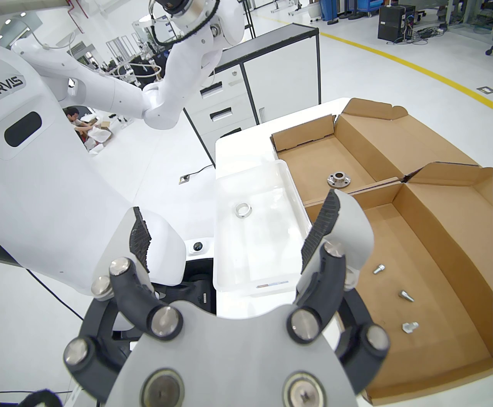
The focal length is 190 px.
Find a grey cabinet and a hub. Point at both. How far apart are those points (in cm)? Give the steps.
Grey cabinet: at (269, 74), depth ≈ 89.6 cm
Hub: at (339, 180), depth ≈ 47.5 cm
Difference in the image plane ≈ 57.5 cm
Depth difference = 89.6 - 47.5 = 42.1 cm
Total distance = √(difference in the image plane² + depth difference²) = √(57.5² + 42.1²) = 71.3 cm
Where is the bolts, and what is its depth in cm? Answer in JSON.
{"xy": [405, 295], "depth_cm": 28.9}
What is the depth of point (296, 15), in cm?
417.5
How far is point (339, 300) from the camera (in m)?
0.062
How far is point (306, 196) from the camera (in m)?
0.496
